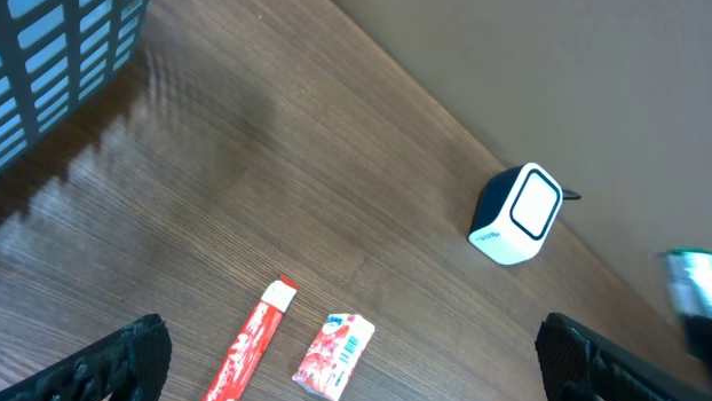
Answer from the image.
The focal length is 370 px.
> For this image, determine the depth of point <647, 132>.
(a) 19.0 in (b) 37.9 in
(a)
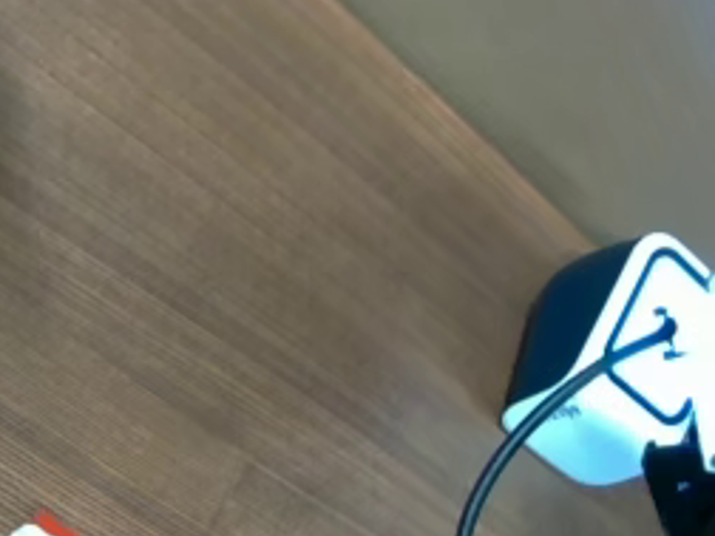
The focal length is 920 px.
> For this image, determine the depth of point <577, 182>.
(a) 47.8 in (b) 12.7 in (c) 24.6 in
(c)
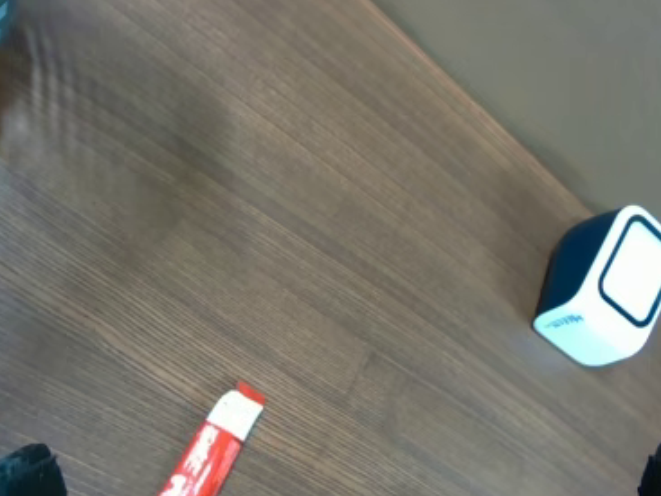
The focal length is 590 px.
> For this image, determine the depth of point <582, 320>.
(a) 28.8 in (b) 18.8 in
(b)
